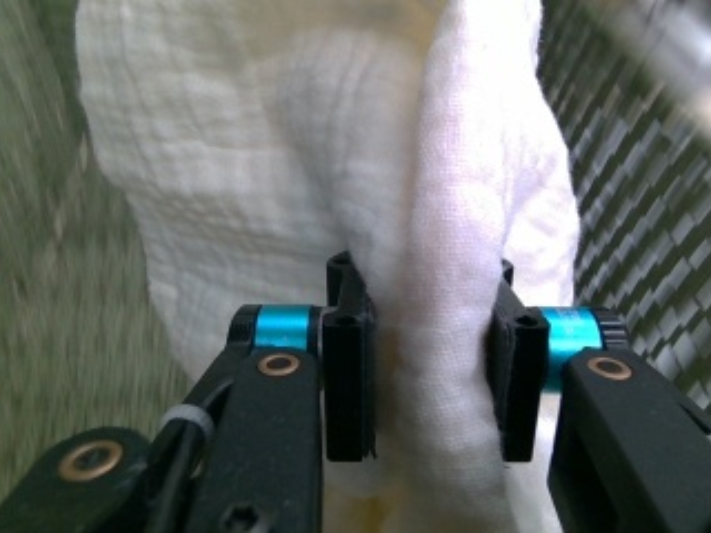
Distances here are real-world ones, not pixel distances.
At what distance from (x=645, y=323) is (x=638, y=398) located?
0.142 meters

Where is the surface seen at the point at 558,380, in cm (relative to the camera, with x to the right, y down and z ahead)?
(3.4, 1.9, 7.9)

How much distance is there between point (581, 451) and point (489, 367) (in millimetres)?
19

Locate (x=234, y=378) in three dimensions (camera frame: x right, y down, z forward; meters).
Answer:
(-0.017, 0.016, 0.070)

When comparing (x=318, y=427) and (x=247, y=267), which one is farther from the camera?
(x=247, y=267)

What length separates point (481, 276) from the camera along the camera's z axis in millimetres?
82

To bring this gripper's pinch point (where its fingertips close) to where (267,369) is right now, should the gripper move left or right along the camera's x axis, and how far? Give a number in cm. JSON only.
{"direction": "left", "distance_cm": 2.6}

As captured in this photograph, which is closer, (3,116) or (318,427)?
(318,427)

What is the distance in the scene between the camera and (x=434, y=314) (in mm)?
82

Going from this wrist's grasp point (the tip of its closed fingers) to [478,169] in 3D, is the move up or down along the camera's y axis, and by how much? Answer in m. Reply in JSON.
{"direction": "up", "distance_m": 0.024}

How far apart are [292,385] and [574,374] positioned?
4.2cm

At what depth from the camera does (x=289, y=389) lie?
0.221 feet

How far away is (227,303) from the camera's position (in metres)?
0.149

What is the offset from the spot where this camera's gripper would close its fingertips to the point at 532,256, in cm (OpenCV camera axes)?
(3.2, -1.0, 0.7)

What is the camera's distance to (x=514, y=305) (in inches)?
3.27

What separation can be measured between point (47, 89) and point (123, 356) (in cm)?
13.6

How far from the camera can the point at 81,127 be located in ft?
0.917

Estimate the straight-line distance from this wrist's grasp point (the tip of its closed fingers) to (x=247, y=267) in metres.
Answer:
0.052

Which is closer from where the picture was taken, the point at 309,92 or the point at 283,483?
the point at 283,483

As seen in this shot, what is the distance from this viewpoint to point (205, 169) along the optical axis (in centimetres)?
13.0

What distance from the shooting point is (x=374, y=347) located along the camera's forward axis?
0.286 ft

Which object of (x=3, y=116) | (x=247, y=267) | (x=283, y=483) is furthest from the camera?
(x=3, y=116)

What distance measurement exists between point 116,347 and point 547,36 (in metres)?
0.257

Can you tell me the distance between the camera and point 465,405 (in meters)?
0.081

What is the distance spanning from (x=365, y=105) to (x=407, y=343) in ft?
0.158

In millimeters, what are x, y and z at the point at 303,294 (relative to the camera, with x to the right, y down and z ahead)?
(-15, 8, 136)

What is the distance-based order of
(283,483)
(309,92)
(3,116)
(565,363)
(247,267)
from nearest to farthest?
(283,483)
(565,363)
(309,92)
(247,267)
(3,116)
